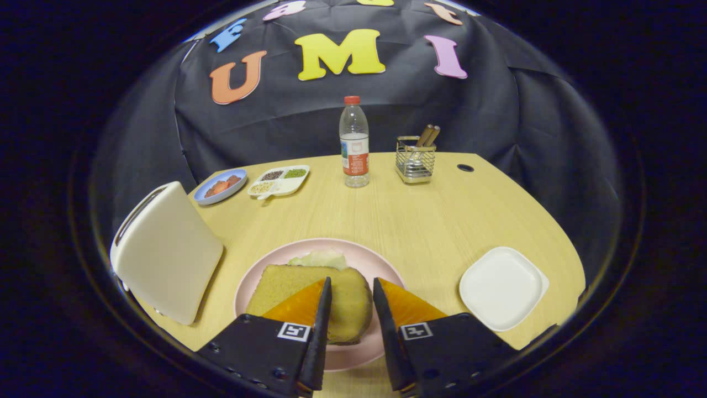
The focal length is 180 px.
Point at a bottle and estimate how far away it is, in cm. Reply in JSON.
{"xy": [352, 122], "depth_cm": 32.2}
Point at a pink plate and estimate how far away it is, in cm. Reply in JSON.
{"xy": [367, 261], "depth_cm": 20.7}
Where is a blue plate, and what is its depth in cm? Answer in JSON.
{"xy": [234, 173], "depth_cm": 51.3}
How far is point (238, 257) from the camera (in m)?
0.243
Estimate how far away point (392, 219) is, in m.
0.315
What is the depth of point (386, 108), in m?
0.623
